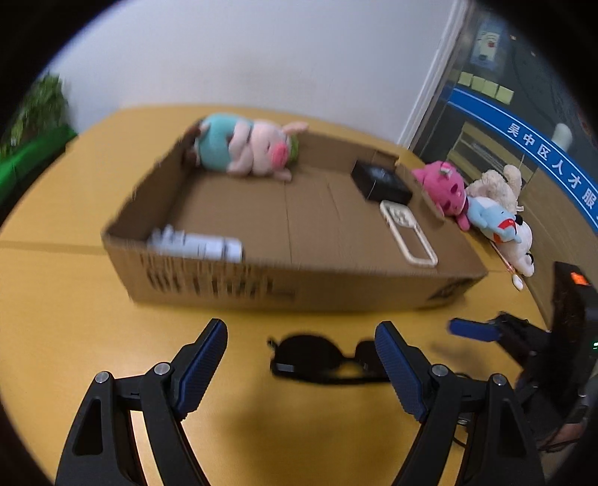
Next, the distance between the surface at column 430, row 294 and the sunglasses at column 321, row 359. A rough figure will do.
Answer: 15cm
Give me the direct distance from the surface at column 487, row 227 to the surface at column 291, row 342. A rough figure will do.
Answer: 58cm
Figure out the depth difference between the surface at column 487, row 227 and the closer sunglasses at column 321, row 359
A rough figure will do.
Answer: 26cm
